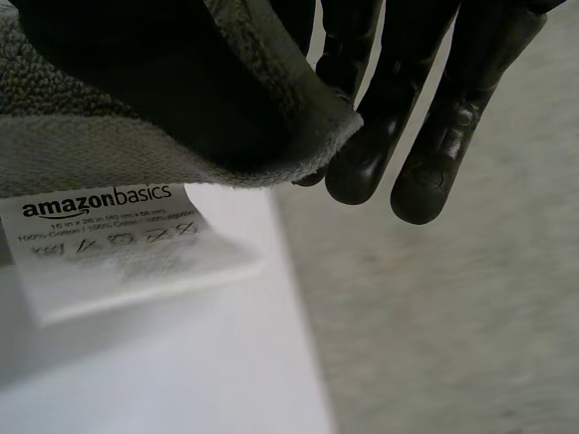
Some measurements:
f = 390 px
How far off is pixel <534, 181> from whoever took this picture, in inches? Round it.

Its depth is about 17in.

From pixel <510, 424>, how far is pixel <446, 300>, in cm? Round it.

I'd say 15cm.

